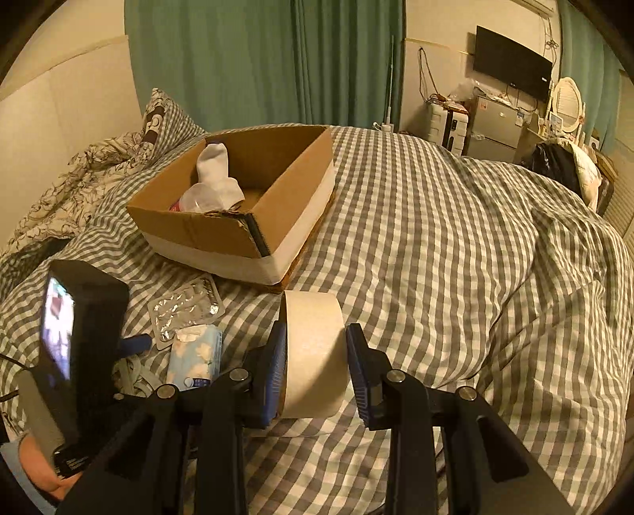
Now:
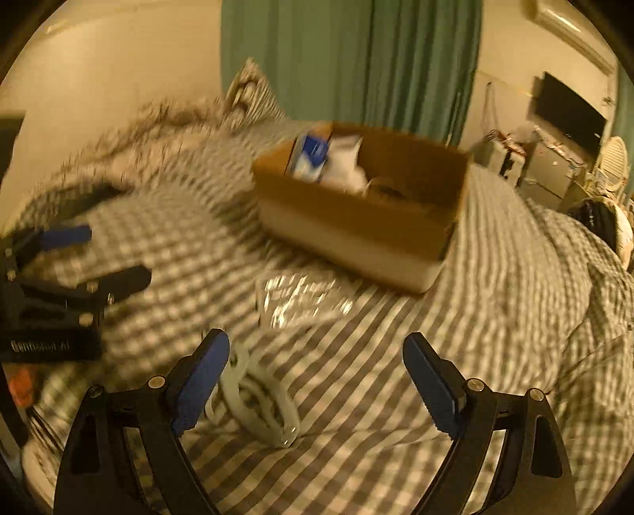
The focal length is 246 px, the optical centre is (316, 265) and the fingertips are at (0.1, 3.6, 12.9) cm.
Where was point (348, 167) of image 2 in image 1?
[215, 178]
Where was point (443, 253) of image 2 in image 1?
[265, 248]
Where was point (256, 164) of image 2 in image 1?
[127, 203]
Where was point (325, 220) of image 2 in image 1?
[175, 239]
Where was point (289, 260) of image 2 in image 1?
[175, 277]
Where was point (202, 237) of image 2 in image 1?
[112, 272]
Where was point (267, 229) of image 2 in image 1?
[159, 254]
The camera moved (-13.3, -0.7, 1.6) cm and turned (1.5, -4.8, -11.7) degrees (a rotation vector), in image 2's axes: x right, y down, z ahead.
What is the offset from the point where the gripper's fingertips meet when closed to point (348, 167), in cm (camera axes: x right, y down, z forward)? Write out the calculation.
Same point in image 1: (215, 178)
Lens distortion: too large to triangulate
Estimated depth ≈ 31.9 cm
Right of the camera ≈ 4.4 cm
Down from the camera ≈ -13.7 cm
From the fingertips = (right, down, depth) - fingertips = (4.4, -13.7, 31.9) - (0.1, 3.6, 12.9) = (4.3, -17.3, 19.0) cm
Is that point where the fingertips would close? no
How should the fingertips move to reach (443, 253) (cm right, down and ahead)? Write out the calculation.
Same point in image 1: (265, 248)
Lens distortion: too large to triangulate
Estimated depth ≈ 19.0 cm
Right of the camera ≈ 10.9 cm
Down from the camera ≈ -1.0 cm
From the fingertips = (right, down, depth) - fingertips = (10.9, -1.0, 19.0) - (0.1, 3.6, 12.9) = (10.8, -4.6, 6.1) cm
Is that point where the fingertips would close? no
